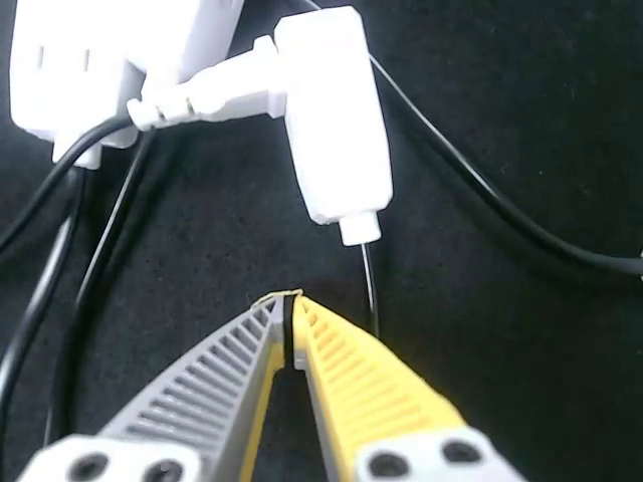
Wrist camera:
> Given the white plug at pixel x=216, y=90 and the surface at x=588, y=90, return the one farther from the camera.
Farther: the surface at x=588, y=90
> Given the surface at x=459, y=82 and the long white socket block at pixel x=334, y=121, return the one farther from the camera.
Farther: the surface at x=459, y=82
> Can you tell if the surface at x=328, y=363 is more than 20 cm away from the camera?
no
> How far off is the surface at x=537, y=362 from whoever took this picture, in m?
0.132 m or so.
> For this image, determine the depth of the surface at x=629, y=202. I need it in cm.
Looks like 13.5 cm.
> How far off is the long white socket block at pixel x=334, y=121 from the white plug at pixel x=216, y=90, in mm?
Roughly 29 mm.
